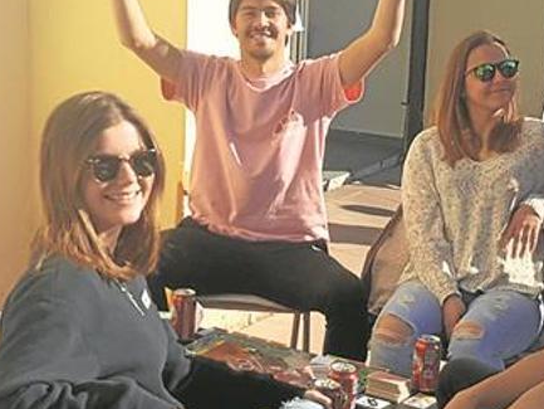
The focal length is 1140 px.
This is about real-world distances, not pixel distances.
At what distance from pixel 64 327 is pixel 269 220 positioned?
1.80m

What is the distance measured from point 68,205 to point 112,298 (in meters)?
0.21

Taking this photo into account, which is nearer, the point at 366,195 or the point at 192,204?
the point at 192,204

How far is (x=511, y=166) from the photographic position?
3476mm

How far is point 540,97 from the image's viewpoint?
320 inches

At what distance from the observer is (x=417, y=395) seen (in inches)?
113

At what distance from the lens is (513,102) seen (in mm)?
3502

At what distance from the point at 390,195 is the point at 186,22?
324 centimetres

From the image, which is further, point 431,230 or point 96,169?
point 431,230

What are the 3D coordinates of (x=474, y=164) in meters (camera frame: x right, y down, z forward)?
(0.62, -0.12, 3.51)

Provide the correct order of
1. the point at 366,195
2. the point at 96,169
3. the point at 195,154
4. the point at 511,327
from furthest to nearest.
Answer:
the point at 366,195, the point at 195,154, the point at 511,327, the point at 96,169

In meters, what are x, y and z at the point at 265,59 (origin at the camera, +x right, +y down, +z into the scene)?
(-0.02, -0.48, 3.80)

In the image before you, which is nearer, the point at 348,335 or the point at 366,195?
the point at 348,335

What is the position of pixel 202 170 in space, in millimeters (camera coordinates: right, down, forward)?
(-235, -115, 3890)

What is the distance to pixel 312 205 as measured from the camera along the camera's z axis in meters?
3.89

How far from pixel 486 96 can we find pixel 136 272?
147cm

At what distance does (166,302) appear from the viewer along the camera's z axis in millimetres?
3867

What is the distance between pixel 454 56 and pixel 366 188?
4.18 m

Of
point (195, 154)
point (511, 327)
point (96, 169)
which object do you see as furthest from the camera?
point (195, 154)

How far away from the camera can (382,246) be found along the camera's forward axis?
3.85 m

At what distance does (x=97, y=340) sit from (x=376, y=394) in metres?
0.92

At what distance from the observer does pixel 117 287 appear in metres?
2.30

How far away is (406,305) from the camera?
3.47 metres
